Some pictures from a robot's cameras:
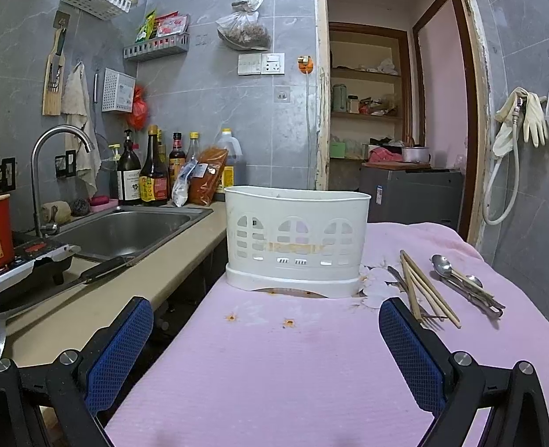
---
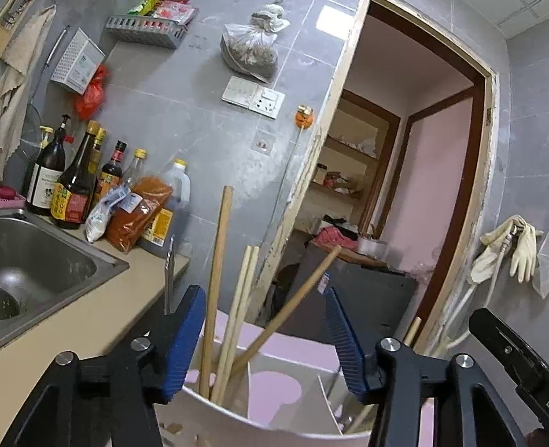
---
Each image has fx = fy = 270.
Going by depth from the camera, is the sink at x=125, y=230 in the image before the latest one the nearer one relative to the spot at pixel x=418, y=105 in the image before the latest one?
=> yes
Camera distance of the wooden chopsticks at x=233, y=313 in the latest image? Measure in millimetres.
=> 177 mm
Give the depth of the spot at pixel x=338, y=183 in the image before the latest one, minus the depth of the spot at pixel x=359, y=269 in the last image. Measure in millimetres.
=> 1077 mm
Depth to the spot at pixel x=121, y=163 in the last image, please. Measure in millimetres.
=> 684 mm
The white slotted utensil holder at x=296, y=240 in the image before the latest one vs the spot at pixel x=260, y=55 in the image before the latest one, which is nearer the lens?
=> the white slotted utensil holder at x=296, y=240 in the image before the latest one
